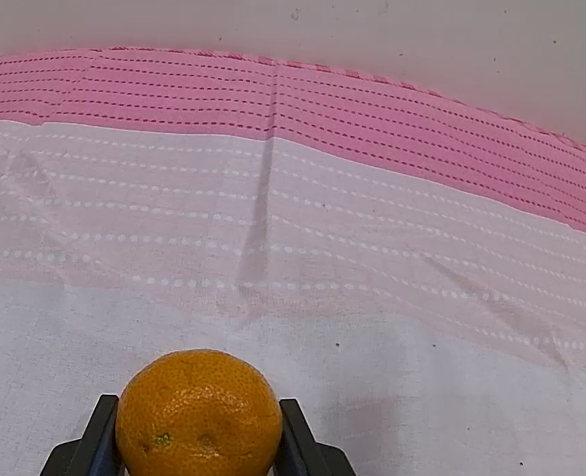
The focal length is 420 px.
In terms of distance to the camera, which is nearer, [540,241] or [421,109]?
[540,241]

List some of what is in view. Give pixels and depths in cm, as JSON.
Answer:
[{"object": "orange", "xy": [200, 437], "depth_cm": 8.6}]

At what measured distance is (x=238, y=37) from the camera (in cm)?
34.1

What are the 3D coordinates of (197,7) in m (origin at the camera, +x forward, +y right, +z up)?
(0.321, -0.070, 0.201)

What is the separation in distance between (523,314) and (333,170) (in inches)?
4.97

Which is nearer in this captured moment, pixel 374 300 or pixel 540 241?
pixel 374 300

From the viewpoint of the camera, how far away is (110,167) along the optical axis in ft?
0.663

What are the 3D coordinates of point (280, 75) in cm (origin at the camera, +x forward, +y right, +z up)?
(32.8, -0.5, 13.3)

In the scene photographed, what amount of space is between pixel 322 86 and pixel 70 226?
23.1 centimetres

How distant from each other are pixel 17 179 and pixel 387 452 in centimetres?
20.8

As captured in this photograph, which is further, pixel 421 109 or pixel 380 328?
pixel 421 109

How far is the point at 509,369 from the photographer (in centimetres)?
15.7

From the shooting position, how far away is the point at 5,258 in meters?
0.145

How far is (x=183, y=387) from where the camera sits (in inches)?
3.59

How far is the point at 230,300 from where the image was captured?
15.2 cm

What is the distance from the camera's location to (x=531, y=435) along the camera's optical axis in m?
0.135

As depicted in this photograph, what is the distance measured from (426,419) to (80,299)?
0.131m

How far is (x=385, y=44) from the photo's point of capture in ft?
1.140
